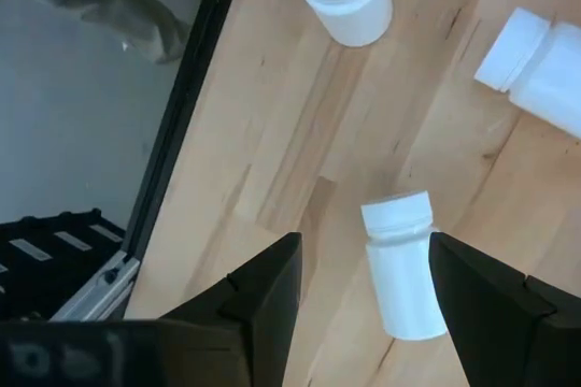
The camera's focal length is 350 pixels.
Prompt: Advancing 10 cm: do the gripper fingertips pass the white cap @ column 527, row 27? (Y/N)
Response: Y

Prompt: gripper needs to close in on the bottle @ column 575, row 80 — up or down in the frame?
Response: up

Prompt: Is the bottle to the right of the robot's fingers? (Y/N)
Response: Y

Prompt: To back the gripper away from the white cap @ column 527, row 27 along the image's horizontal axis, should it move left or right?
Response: left

